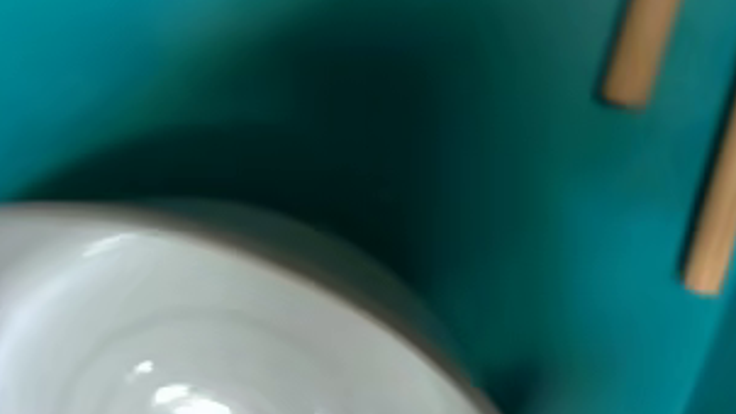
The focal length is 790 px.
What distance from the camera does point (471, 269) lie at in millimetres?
133

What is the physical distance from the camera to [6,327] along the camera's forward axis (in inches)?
5.41

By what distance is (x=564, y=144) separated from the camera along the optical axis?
0.126 meters

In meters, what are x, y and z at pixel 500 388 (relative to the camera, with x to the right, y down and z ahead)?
(0.024, 0.032, 0.138)

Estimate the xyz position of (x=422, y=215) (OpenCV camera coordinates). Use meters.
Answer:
(0.010, 0.001, 0.132)

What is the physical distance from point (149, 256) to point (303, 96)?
0.036 meters

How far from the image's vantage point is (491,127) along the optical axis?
12.7 cm

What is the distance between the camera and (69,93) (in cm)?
13.3

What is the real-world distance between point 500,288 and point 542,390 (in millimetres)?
20

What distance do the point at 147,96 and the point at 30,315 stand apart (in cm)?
4.1

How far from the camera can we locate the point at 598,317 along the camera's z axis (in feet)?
0.434

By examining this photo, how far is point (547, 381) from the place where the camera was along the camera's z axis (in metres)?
0.136

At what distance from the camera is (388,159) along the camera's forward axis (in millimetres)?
130

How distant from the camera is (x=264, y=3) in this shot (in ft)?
0.414

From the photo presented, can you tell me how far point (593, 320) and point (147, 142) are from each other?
80 millimetres

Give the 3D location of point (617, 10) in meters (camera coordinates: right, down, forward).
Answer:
(0.039, -0.031, 0.120)

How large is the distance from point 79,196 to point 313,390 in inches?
2.00
